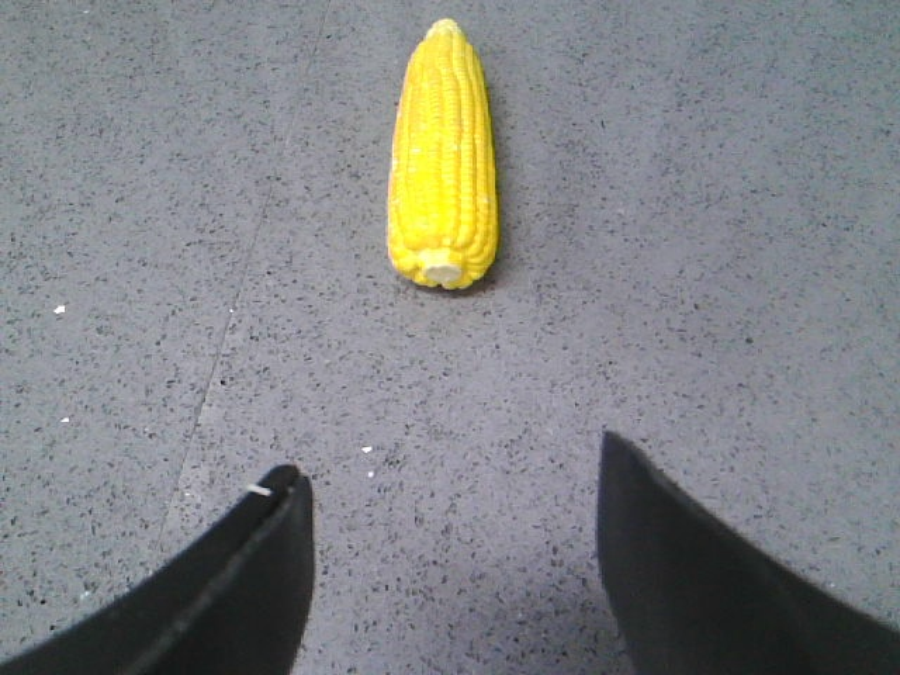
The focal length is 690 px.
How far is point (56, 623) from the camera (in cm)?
24.9
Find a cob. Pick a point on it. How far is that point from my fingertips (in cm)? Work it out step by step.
Where the fingertips would meet: at (463, 511), depth ≈ 11.7 cm
Cob: at (442, 190), depth ≈ 30.6 cm
Forward = object depth - fingertip depth = 30.6 - 11.7 = 18.9 cm
Right of the fingertips ≈ -0.4 cm
Down from the fingertips ≈ -9.0 cm
Straight-line distance = √(forward² + right² + down²) = √(18.9² + (-0.4)² + (-9.0)²) = 20.9 cm
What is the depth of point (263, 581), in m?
0.09
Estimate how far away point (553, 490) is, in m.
0.28
